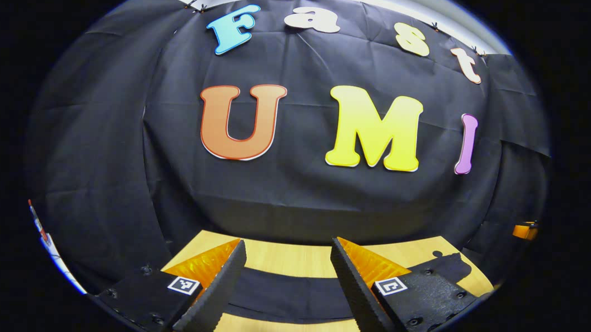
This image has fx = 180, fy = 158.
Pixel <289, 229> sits 58 cm from the camera.
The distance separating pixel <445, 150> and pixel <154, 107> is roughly 113 cm.
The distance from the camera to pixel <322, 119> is 54 cm.
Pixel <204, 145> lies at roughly 56 cm from the camera.
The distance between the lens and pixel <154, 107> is 50 cm.
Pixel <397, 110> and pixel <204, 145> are 67 cm apart.
